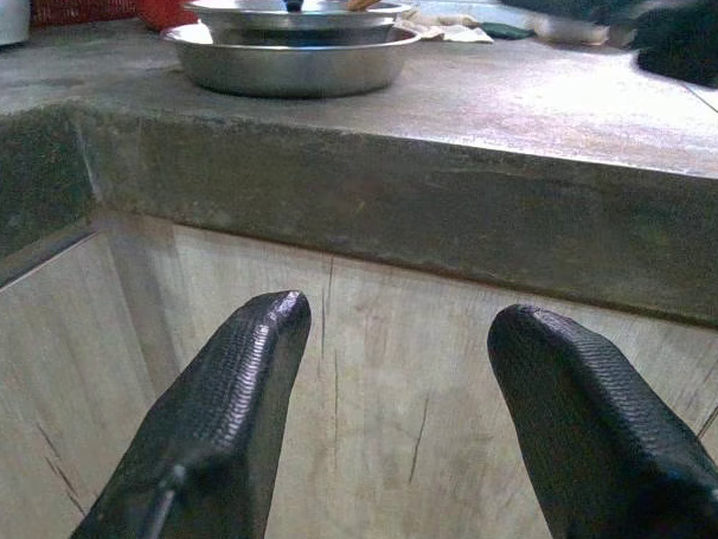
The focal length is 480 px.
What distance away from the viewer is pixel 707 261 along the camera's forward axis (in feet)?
0.750

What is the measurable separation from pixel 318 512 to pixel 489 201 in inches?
16.38

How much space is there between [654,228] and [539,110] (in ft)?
0.394

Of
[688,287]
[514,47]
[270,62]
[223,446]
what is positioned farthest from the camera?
[514,47]

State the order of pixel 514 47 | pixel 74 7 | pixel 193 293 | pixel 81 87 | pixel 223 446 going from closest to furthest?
pixel 223 446 < pixel 81 87 < pixel 193 293 < pixel 514 47 < pixel 74 7

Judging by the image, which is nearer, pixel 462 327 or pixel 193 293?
pixel 462 327

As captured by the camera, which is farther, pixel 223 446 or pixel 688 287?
pixel 688 287

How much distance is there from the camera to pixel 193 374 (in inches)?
2.69

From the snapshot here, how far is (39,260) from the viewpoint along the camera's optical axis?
314mm

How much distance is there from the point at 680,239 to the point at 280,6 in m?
0.333

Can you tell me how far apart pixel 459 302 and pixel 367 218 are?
8.4cm

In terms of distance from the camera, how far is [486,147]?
23.8cm

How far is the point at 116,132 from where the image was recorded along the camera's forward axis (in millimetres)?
301

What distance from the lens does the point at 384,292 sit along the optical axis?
0.323m

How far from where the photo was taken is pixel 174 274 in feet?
1.242

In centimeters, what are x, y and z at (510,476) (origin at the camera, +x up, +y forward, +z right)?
(-17.2, 39.3, 12.5)

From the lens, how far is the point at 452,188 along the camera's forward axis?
0.252 meters

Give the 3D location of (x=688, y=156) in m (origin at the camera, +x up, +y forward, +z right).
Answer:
(0.056, 0.234, 0.165)

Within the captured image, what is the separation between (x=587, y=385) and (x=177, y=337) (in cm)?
41.4

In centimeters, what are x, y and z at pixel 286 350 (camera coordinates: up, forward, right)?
(-1.4, 8.4, -1.3)

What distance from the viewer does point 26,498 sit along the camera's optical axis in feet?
1.144

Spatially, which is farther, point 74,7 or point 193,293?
point 74,7

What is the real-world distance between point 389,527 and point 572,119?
0.422 m
